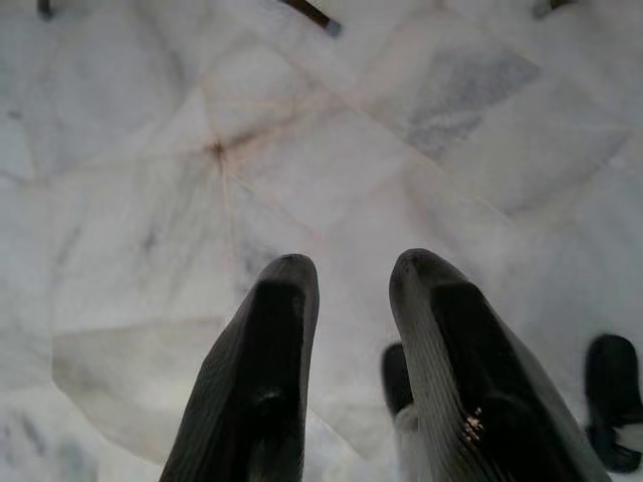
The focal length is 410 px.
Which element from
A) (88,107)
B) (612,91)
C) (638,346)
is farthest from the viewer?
(88,107)

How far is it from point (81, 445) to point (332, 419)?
47.7 cm

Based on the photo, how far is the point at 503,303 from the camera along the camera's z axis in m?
0.651

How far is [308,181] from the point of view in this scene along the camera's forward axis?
29.01 inches

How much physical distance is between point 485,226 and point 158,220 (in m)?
0.605

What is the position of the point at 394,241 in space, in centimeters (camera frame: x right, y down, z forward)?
(12.1, 0.1, 69.5)

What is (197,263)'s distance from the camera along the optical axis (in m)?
0.752

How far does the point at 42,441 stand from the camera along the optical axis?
29.89 inches

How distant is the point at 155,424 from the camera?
0.724 metres

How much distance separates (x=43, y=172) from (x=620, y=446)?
3.802ft

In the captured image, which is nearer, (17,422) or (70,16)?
(17,422)

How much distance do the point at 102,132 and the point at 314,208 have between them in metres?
0.496

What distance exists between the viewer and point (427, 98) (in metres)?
0.729

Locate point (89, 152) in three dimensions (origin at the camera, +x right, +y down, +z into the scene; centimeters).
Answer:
(-49.3, -18.7, 84.4)

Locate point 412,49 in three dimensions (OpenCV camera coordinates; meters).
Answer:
(0.167, -0.361, 0.756)

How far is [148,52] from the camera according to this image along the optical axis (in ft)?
2.811

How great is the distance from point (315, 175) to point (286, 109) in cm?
14.9

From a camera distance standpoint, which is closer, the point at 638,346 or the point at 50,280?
the point at 638,346

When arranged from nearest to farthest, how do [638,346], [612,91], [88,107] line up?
[638,346] → [612,91] → [88,107]

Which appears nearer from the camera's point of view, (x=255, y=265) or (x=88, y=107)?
(x=255, y=265)

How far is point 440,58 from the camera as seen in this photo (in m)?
0.744

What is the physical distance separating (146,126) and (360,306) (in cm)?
57.4

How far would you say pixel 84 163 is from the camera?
0.843 metres
